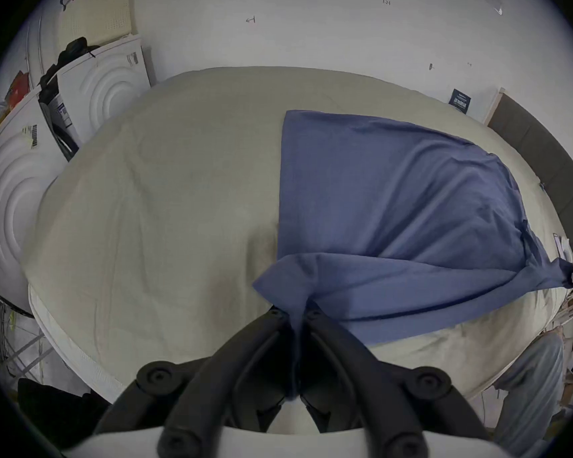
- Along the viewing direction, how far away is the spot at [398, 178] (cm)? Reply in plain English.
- Relative to the camera, the spot at [398, 178] sits at a depth of 22.0 cm.
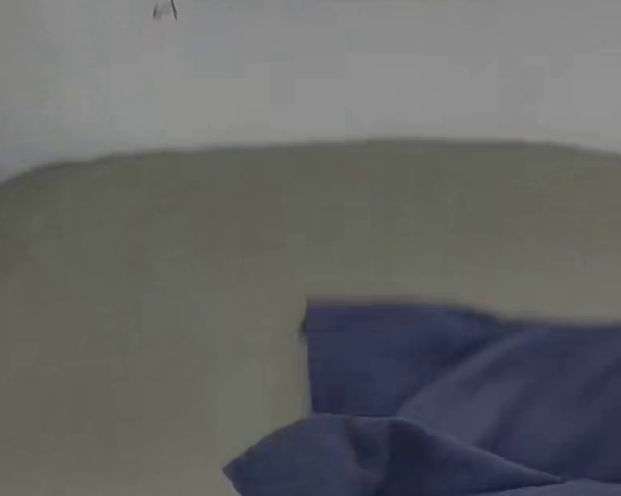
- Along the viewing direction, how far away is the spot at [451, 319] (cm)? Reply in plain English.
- Relative to the camera, the spot at [451, 319] sits at a depth of 33.8 cm.
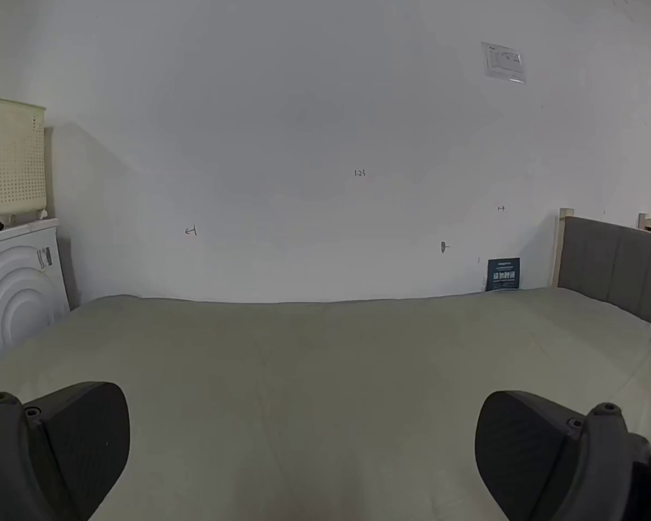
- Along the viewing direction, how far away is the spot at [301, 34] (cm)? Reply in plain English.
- Relative to the camera, the spot at [301, 34] sits at a depth of 95.7 cm.
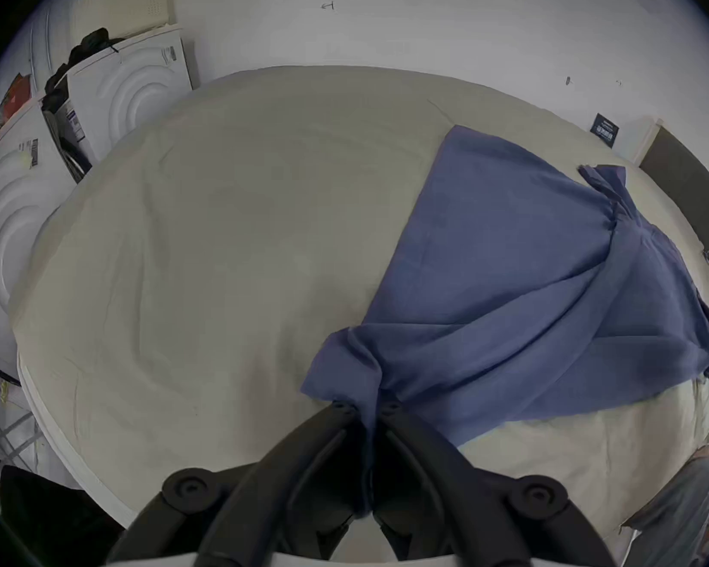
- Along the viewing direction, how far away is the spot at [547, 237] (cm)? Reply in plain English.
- Relative to the camera, the spot at [547, 237] sits at a depth of 16.4 cm.
